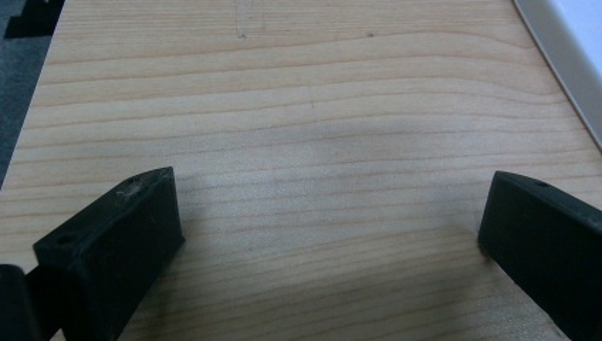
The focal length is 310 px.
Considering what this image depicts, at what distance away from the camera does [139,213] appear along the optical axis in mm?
69

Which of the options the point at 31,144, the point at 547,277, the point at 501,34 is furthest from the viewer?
the point at 501,34

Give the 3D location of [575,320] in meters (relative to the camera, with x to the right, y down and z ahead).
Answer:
(0.054, 0.029, 0.060)

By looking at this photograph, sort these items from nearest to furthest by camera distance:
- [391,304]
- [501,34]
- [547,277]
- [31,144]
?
[547,277], [391,304], [31,144], [501,34]

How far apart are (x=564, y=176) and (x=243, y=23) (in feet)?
0.45

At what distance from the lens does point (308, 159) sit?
0.11 meters

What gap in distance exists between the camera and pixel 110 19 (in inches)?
5.32

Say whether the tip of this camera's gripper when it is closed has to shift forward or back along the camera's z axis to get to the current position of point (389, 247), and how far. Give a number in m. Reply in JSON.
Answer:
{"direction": "back", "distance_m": 0.019}

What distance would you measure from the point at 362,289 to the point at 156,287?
0.06m

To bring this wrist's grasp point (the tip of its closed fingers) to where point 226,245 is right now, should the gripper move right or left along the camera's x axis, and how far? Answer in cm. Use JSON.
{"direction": "left", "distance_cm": 3.3}

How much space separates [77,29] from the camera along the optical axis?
13.2cm

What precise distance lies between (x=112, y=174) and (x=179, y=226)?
36mm

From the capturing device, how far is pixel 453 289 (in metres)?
0.09

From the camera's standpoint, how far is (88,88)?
119 mm

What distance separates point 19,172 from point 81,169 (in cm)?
2.1

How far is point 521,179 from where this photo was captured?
7.3 cm

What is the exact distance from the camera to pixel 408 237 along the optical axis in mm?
96

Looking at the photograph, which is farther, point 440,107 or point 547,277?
point 440,107

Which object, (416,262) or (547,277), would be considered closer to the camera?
(547,277)

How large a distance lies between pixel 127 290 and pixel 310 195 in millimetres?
57

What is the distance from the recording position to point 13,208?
3.90 inches

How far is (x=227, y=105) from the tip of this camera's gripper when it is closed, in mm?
49

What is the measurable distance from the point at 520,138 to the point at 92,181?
0.495 ft

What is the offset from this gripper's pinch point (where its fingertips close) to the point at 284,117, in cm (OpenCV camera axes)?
(-1.6, -2.7, 0.1)

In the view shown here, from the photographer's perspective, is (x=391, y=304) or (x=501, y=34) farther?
(x=501, y=34)

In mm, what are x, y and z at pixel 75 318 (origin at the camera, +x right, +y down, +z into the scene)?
(-42, 28, 57)

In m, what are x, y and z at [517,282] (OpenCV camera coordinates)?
(0.051, 0.026, 0.073)
